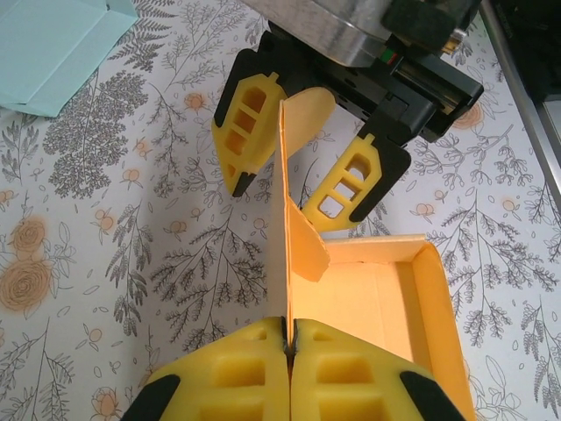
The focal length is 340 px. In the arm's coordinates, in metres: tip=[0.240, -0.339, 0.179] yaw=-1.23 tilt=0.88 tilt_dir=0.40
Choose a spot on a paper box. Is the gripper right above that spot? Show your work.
Paper box: pixel (55, 41)
Spot straight below the gripper: (306, 353)
Error right in the image ≈ -0.261 m
Error up in the image ≈ 0.315 m
Image right, in the arm's axes = (cos(yaw), sin(yaw)) = (cos(-1.23), sin(-1.23)) = (0.334, -0.942)
Image up, in the arm's axes = (-sin(yaw), cos(yaw)) = (0.942, 0.334)
Move = error right · image right + error up · image up = -0.261 · (0.334, -0.942) + 0.315 · (0.942, 0.334) = (0.210, 0.351) m
Target = tip + move = (0.240, -0.339) + (0.210, 0.351) = (0.450, 0.012) m
Length of the move = √(0.210² + 0.351²) = 0.409 m
Lined up (within 0.02 m)? 0.409 ≥ 0.02, so no
